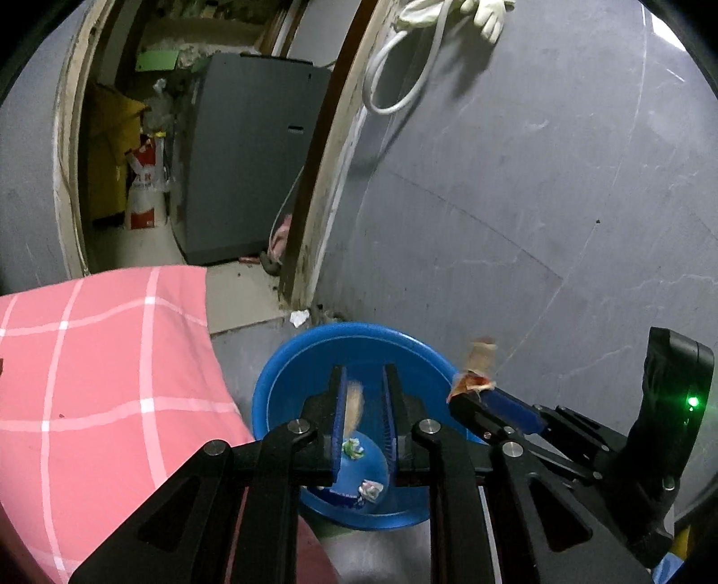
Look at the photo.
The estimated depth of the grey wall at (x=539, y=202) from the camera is 44 cm.
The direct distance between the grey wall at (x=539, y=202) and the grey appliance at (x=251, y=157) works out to 92 cm.
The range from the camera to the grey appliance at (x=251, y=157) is 85 cm.
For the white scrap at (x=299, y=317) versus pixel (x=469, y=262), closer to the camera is pixel (x=469, y=262).
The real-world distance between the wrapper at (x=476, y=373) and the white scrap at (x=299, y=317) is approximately 83 cm.
